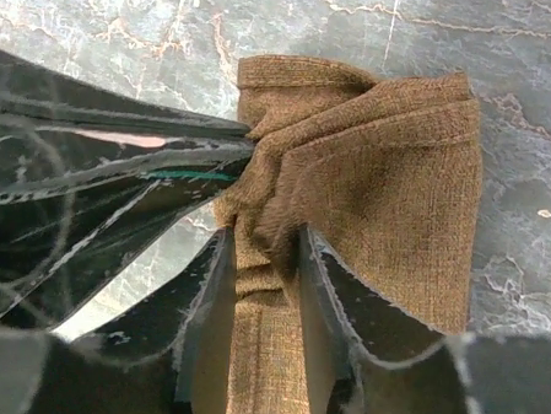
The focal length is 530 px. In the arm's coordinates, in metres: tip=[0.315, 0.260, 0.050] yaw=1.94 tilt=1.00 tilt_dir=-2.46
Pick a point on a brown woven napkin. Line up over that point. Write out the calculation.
Brown woven napkin: pixel (363, 168)
Spot straight below the gripper: (269, 239)
Offset right in the picture ≈ 0.023 m
Offset up in the picture ≈ 0.020 m
Picture right, in the arm's axes = (cos(yaw), sin(yaw)) = (cos(1.94), sin(1.94)) = (-0.361, 0.933)
Picture up, in the arm's axes = (-sin(yaw), cos(yaw)) = (-0.933, -0.361)
Move = offset right × picture right + offset up × picture up = 0.023 × (-0.361, 0.933) + 0.020 × (-0.933, -0.361) = (-0.027, 0.014) m
Target = tip + move = (0.315, 0.260) + (-0.027, 0.014) = (0.288, 0.274) m
Length of the move = √((-0.027)² + 0.014²) = 0.030 m
Lined up to begin with (within 0.02 m)? 0.030 ≥ 0.02, so no
